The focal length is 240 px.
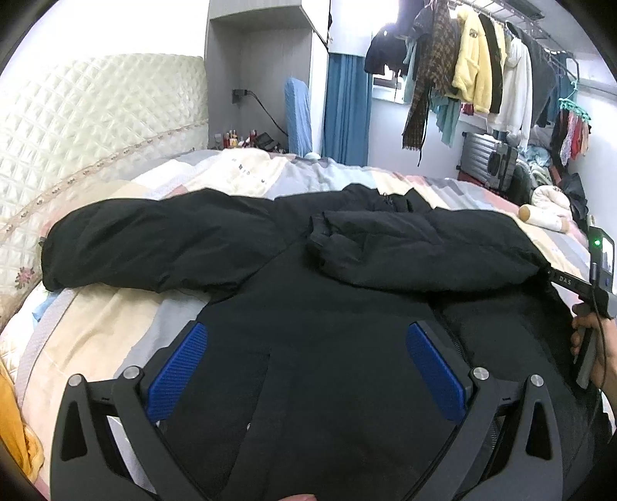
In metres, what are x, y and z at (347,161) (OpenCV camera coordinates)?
(0.368, -0.819, 1.961)

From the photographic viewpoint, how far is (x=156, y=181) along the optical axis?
1.488 ft

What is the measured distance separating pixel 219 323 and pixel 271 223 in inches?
7.48

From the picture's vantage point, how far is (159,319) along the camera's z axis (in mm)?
239

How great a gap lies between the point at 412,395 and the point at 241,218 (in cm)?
30.8

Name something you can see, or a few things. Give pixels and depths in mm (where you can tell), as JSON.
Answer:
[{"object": "quilted headboard", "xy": [96, 127]}, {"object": "rail", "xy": [542, 40]}, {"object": "orange cloth", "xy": [16, 424]}, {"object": "large black puffer jacket", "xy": [309, 308], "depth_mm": 244}]

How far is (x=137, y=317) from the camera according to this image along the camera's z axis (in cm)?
23.8

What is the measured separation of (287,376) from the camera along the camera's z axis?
18.1 centimetres

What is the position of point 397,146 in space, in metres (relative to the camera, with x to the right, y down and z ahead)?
(0.838, -0.984, 1.899)

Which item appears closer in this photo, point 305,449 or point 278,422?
point 305,449

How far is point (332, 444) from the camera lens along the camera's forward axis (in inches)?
4.96

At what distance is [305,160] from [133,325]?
78.1cm

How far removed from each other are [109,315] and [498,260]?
53.4 centimetres

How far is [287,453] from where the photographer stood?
0.120 metres

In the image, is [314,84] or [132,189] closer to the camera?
[132,189]

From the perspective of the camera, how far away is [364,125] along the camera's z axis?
176.8 cm

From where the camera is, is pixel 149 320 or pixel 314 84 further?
pixel 314 84

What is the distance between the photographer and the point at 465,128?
5.322 ft
